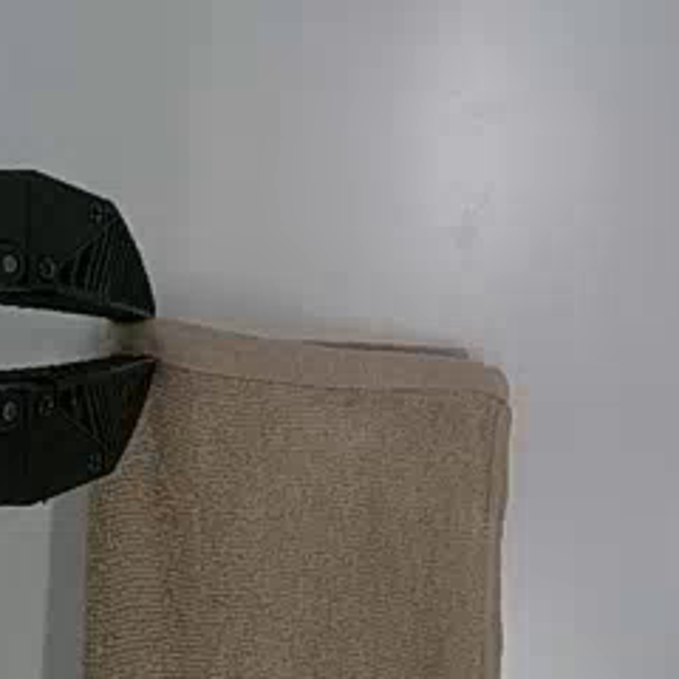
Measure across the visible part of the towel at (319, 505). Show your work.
True span ≈ 16.7 cm
Endpoints: (92, 498), (505, 511)
Span in the image = √((505 − 92)² + (511 − 498)²) = 413 px
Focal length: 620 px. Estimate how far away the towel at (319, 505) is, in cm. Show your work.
Distance = focal length × true span / span in the image = 620 × 16.7 / 413 = 25.1 cm
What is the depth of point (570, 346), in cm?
31.0
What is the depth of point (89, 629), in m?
0.202
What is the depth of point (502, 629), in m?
0.269
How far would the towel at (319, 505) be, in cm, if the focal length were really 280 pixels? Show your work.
Distance = focal length × true span / span in the image = 280 × 16.7 / 413 = 11.3 cm
